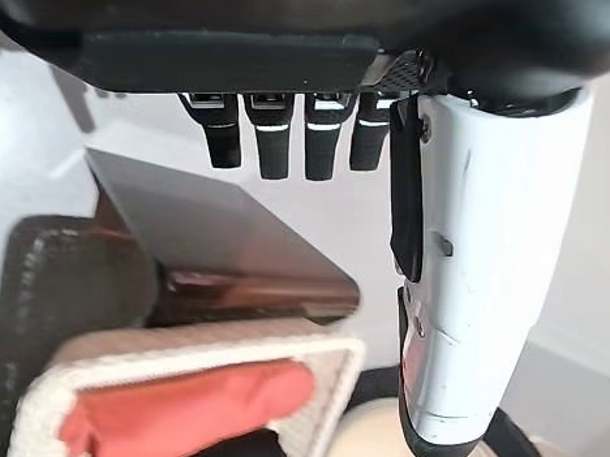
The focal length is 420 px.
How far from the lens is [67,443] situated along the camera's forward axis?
0.309 m

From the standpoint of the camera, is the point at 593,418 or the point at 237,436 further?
the point at 593,418

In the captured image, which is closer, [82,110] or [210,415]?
[210,415]

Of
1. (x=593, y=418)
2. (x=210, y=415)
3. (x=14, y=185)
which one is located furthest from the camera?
(x=593, y=418)

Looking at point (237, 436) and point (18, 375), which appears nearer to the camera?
point (237, 436)

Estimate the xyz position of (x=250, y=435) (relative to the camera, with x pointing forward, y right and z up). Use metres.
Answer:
(0.432, -0.054, -0.206)

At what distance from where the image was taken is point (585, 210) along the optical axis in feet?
4.813

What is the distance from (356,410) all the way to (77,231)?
46.3cm

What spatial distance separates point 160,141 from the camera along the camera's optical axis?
623 millimetres

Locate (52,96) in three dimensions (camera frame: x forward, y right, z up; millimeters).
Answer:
(530, -324, 170)

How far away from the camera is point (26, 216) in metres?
0.541

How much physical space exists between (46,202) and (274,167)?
47.2cm

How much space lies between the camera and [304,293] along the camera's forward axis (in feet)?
1.334

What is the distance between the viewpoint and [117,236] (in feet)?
2.025

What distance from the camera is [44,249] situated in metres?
0.567

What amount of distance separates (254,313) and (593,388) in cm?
113.4

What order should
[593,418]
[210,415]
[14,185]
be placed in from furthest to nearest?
[593,418] > [14,185] > [210,415]

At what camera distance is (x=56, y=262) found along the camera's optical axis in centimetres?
58.3

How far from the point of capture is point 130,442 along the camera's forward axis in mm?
313

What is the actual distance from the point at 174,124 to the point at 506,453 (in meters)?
0.636

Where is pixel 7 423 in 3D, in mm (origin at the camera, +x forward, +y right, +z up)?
(588, -409, -268)

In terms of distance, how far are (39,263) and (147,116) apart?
249 millimetres

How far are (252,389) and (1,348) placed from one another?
1.307 ft
